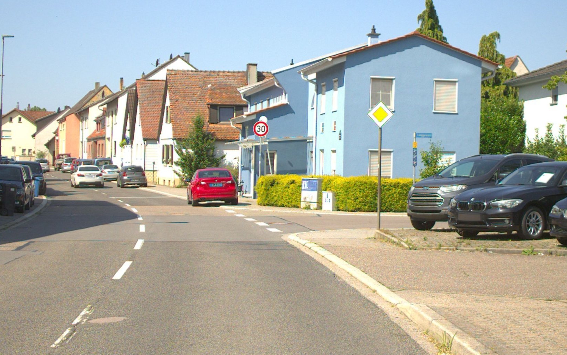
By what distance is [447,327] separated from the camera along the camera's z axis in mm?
10178

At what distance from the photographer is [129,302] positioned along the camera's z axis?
43.3 ft

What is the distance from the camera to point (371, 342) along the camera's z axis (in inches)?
399

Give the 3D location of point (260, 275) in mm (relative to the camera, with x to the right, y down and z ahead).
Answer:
(-317, 1332, 16270)

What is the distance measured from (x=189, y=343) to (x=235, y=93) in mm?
68575

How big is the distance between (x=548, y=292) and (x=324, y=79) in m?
41.2

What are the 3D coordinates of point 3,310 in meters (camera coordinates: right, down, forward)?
(-2.93, 1.38, 12.38)

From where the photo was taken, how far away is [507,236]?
2220cm

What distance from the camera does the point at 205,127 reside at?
3000 inches

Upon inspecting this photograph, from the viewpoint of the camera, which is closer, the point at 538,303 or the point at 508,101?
the point at 538,303

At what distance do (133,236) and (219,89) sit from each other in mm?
54147

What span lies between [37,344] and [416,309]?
12.8 feet

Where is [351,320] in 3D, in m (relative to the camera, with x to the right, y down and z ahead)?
(0.67, 1.39, 11.60)

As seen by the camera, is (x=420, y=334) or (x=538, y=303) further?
(x=538, y=303)

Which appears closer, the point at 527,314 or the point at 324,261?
the point at 527,314

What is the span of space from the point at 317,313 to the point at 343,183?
1156 inches

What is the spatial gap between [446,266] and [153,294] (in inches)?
202

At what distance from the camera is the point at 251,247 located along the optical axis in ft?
72.3

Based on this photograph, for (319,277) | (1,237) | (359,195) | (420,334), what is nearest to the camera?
(420,334)

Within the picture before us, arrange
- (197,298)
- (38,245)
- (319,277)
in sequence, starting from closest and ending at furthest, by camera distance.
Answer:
(197,298)
(319,277)
(38,245)

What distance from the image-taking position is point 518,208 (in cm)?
2108

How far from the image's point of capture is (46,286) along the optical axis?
14838 millimetres

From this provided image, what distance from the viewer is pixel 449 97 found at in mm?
45947
